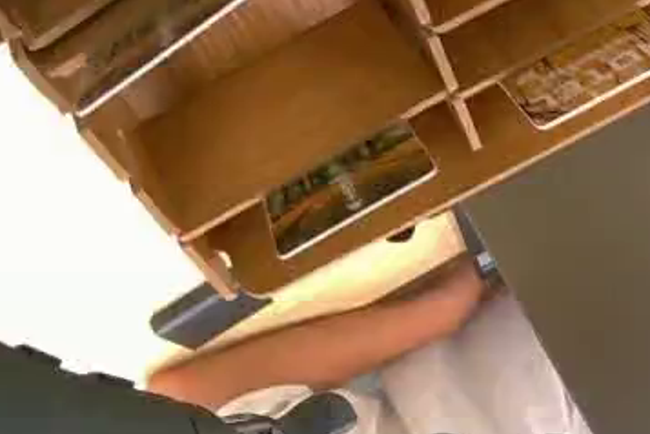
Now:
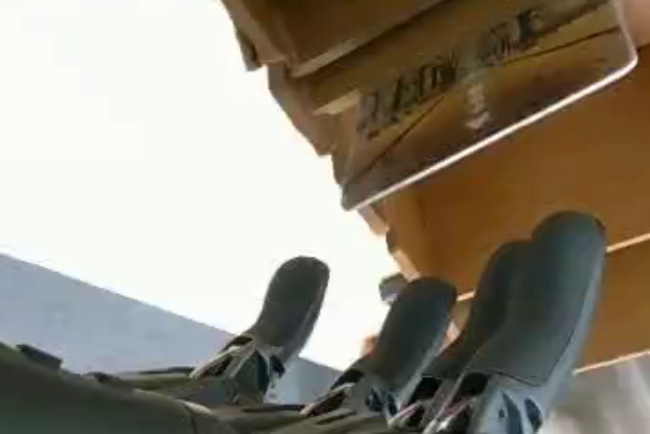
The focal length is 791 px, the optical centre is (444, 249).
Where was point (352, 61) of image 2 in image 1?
[80, 29]
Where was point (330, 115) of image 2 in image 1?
[64, 76]
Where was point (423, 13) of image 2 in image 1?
out of view
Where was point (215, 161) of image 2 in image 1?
out of view
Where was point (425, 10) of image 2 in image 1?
out of view
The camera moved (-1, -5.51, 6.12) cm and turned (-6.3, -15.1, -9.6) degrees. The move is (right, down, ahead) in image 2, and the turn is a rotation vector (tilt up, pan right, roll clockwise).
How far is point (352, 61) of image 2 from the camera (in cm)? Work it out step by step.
In image 1: (80, 29)
Lens distortion: small
With the camera's turn undone = (80, 29) rotated by (6.3, 15.1, 9.6) degrees = (346, -87)
Disparity in y = -87 - 61 = -148 px
Pixels from centre = -87 - 249 = -336 px
Depth = (focal length · move down - pixels from centre · move ahead) / disparity = (791 · (-5.51) - (-336) · 6.12) / (-148) = (-4358.41 - (-2056.32)) / (-148) = -2302.09 / (-148) = 15.6 cm
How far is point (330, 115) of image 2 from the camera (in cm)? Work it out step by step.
In image 1: (64, 76)
Lens distortion: small
With the camera's turn undone = (64, 76) rotated by (6.3, 15.1, 9.6) degrees = (326, -42)
Disparity in y = -42 - 115 = -157 px
Pixels from centre = -42 - 249 = -291 px
Depth = (focal length · move down - pixels from centre · move ahead) / disparity = (791 · (-5.51) - (-291) · 6.12) / (-157) = (-4358.41 - (-1780.92)) / (-157) = -2577.49 / (-157) = 16.4 cm
